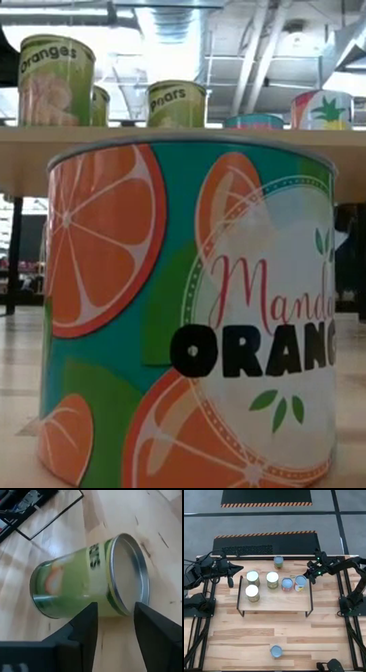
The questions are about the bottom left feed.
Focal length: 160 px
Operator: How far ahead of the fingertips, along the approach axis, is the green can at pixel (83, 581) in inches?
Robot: Roughly 1.1 in ahead of the tips.
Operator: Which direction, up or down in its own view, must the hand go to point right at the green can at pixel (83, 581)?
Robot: Move up in the image.
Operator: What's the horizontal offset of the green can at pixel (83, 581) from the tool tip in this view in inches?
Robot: From here, 1.0 in left.
